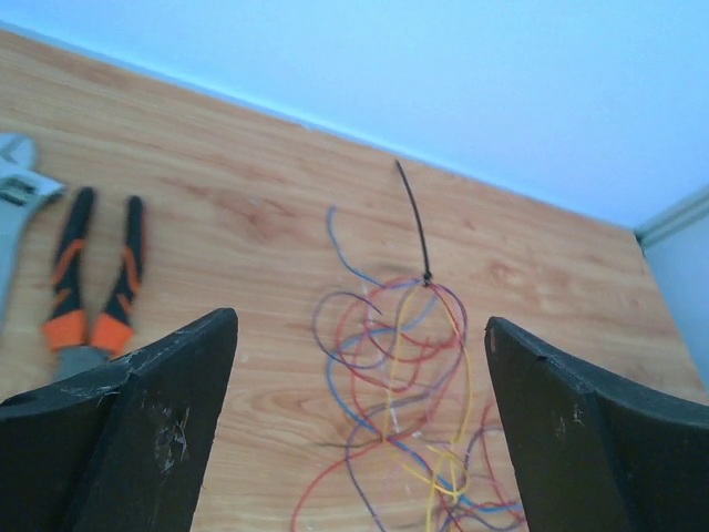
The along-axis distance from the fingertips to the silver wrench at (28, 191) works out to 16.7 cm.
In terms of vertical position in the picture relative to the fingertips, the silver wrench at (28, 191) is further up.
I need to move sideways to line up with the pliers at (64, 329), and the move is 19.8 cm left.
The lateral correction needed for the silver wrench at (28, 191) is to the left.
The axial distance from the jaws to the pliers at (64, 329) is 6.6 cm.
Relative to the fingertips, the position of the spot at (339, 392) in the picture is lower.
